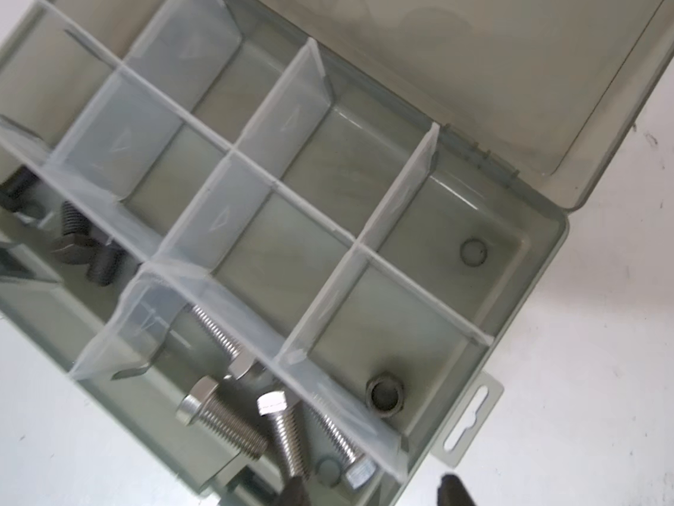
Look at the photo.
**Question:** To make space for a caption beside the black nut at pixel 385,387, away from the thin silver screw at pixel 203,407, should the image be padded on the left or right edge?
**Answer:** Right.

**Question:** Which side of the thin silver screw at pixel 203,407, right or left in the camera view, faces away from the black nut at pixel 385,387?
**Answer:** Left.

